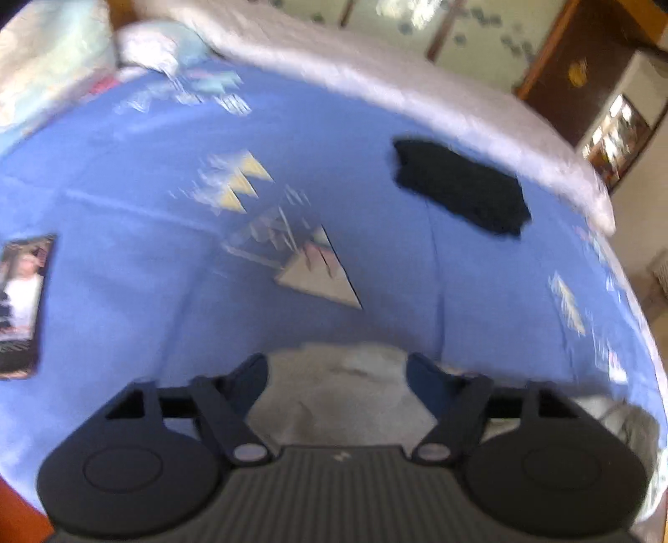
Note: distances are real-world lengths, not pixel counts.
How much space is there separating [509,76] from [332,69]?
5.592ft

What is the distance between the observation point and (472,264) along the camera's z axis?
0.410 metres

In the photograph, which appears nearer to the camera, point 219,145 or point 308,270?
point 308,270

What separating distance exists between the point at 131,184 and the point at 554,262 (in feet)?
2.383

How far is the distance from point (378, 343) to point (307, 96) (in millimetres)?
610

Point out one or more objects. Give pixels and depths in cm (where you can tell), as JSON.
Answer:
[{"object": "white duvet", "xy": [376, 71], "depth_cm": 74.6}, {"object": "blue bedsheet", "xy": [376, 272], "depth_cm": 34.0}, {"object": "folded black garment", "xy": [459, 188], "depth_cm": 47.1}, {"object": "grey pants", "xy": [330, 397]}]

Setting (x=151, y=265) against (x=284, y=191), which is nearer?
(x=151, y=265)

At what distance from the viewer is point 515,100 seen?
116.2 cm

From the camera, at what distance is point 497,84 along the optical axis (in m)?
1.598

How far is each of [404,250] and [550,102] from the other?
7.843 feet

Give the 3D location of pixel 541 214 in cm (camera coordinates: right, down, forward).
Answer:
(50.3, -18.7, 65.3)

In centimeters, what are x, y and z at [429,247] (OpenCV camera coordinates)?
(11.6, -5.4, 39.8)

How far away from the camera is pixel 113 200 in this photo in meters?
0.276

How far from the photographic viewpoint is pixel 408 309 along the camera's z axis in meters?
0.320

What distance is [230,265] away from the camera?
28.0cm

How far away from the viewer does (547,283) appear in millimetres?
460

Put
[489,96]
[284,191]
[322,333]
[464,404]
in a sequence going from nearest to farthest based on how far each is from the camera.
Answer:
1. [464,404]
2. [322,333]
3. [284,191]
4. [489,96]

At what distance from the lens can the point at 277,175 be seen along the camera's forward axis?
1.290 feet
